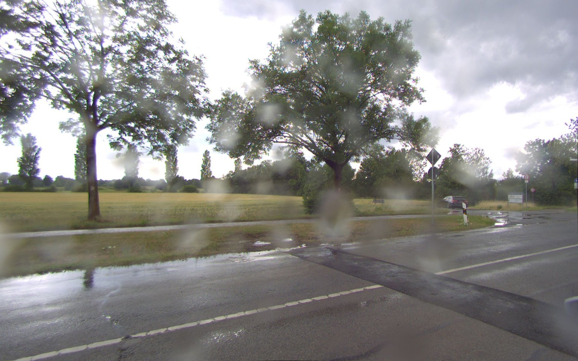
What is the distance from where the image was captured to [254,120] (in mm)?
18352

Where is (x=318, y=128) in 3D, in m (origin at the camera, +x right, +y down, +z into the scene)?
(1.59, -3.00, 17.02)

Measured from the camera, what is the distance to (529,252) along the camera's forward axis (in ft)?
22.6

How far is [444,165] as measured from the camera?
181ft

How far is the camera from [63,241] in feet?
27.4

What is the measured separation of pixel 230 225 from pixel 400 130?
13.7 metres

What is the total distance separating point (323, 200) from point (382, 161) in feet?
28.0

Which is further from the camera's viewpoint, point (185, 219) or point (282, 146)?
point (282, 146)

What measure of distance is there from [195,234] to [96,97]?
6.63 metres

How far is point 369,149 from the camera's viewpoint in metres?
24.5

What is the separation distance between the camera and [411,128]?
20135mm

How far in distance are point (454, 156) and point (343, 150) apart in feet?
142

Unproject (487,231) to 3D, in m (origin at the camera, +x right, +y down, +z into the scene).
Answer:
(7.18, 1.70, 10.82)

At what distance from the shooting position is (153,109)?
11875 millimetres

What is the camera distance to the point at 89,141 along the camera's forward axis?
13.8 metres

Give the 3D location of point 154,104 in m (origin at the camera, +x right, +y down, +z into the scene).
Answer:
(-5.66, -3.11, 12.32)

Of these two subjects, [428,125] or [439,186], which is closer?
[428,125]

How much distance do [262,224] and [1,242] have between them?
7719 mm

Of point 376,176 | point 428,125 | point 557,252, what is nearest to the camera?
point 557,252

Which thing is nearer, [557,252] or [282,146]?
[557,252]

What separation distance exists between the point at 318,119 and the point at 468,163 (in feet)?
162

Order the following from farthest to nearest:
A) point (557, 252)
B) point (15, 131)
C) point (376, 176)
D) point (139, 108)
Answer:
point (376, 176)
point (15, 131)
point (139, 108)
point (557, 252)

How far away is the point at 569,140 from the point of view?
39625mm
